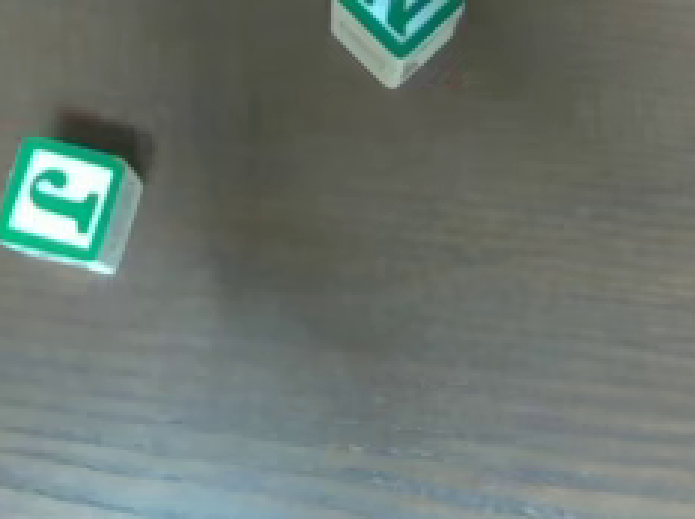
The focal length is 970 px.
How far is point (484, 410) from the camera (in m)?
0.291
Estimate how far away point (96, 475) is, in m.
0.279
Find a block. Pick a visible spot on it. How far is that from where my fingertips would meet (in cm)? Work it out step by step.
Where the fingertips would meet: pixel (371, 493), depth ≈ 9.5 cm
Block: pixel (64, 222), depth ≈ 26.4 cm
Ahead = object depth − fingertip depth = 26.4 − 9.5 = 16.9 cm
Right of the fingertips ≈ -8.5 cm
Down from the fingertips ≈ -1.4 cm
Straight-line distance = √(ahead² + right² + down²) = √(16.9² + (-8.5)² + (-1.4)²) = 19.0 cm
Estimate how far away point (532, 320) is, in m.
0.297
